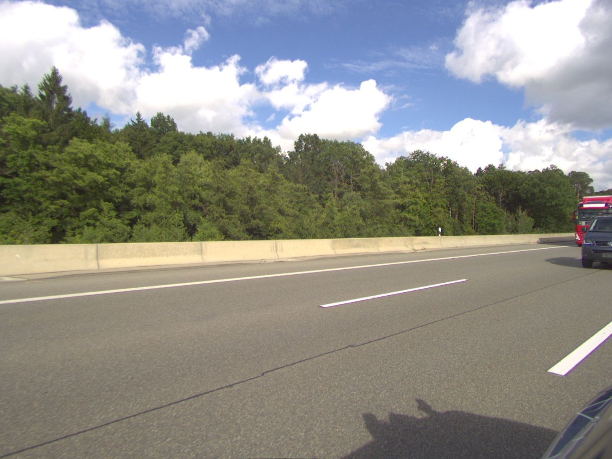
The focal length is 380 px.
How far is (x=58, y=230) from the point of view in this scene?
119 feet

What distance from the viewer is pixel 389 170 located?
7565 centimetres

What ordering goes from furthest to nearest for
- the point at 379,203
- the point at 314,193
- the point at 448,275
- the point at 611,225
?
the point at 379,203 → the point at 314,193 → the point at 611,225 → the point at 448,275

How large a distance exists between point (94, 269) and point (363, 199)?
54.7m

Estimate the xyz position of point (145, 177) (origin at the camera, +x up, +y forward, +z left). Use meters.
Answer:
(5.59, 41.17, 17.80)

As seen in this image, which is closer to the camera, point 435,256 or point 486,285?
point 486,285

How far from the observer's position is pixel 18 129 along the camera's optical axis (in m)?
31.4

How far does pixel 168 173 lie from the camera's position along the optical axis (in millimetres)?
37046

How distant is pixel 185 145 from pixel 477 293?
63.2 metres

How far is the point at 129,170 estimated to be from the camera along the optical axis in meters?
44.2

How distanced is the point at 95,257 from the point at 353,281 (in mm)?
7691

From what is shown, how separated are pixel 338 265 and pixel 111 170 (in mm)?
33916

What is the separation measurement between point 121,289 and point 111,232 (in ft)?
87.3

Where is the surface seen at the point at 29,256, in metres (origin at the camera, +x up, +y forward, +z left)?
(-0.72, 10.00, 7.58)

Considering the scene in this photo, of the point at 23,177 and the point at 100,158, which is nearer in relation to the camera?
the point at 23,177

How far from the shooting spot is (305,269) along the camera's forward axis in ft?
40.3

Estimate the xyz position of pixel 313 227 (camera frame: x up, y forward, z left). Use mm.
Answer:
(199, 46263, -852)

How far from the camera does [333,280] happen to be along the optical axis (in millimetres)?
10129

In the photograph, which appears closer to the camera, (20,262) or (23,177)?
(20,262)

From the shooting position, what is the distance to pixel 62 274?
32.4 feet

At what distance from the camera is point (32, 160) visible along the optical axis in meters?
30.9

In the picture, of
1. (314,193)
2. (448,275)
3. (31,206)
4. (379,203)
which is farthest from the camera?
(379,203)

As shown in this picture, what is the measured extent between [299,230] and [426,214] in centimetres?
4124
